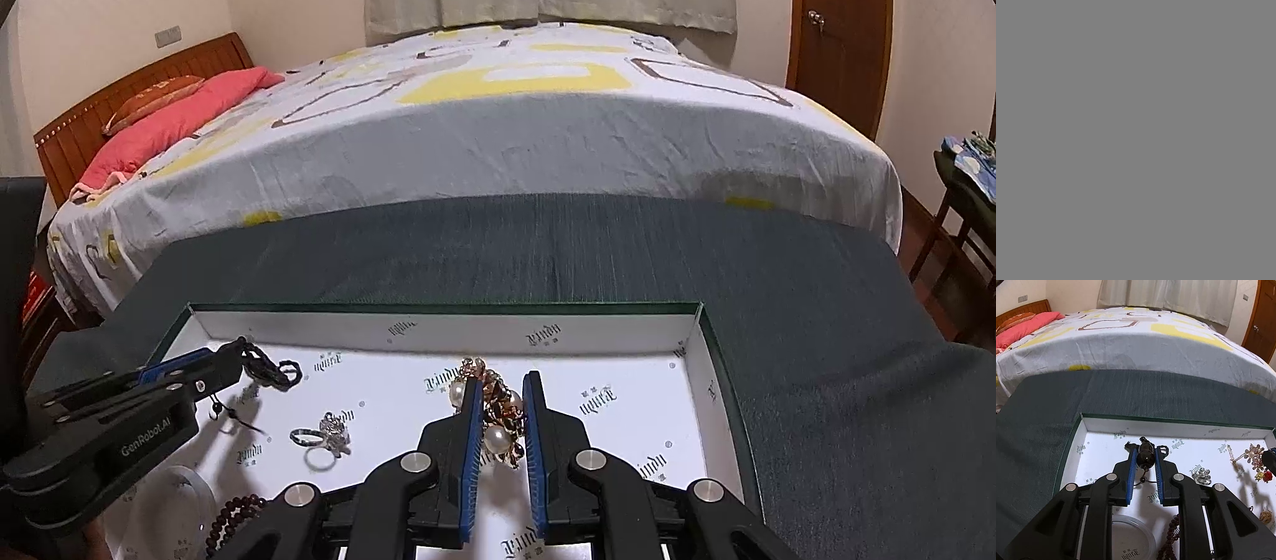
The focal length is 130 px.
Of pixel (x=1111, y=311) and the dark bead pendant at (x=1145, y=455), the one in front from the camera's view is the dark bead pendant at (x=1145, y=455).
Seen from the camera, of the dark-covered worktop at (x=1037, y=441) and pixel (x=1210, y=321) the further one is pixel (x=1210, y=321).
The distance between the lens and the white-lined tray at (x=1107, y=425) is 16.3 centimetres.
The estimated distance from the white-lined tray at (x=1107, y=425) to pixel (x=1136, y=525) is 12.2 centimetres.
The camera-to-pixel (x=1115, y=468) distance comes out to 8.8 centimetres.
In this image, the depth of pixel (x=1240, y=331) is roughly 111.9 centimetres.
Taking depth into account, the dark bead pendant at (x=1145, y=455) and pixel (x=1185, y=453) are 7.6 centimetres apart.
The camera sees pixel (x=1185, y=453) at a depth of 15.9 centimetres.
